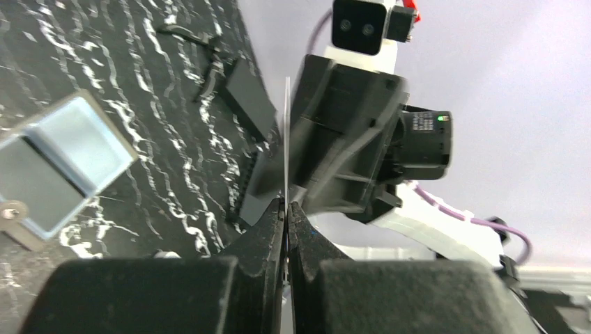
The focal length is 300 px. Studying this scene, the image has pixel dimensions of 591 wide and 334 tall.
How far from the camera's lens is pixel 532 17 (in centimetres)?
52.5

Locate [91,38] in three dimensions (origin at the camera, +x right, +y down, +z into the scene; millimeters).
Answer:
(-249, -165, 374)

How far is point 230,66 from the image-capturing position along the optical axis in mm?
613

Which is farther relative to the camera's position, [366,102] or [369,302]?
[366,102]

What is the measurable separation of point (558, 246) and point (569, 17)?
48.9 centimetres

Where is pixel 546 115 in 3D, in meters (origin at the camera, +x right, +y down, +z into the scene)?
(0.499, -0.105, 0.578)

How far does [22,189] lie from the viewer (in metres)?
0.285

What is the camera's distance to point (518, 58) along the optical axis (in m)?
0.558

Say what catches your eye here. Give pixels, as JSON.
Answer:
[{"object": "card", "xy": [286, 132]}]

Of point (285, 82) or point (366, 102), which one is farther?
point (285, 82)

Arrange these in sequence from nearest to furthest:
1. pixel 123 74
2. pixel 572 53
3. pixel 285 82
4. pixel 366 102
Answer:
pixel 366 102 < pixel 123 74 < pixel 572 53 < pixel 285 82

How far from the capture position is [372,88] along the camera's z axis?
0.209 meters

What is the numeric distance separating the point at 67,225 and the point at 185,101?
0.258 metres

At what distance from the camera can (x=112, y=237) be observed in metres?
0.369

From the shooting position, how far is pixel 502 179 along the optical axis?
26.17 inches

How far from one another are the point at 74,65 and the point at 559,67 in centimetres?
76.8

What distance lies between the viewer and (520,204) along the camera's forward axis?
0.671m

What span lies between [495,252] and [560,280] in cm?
50.9
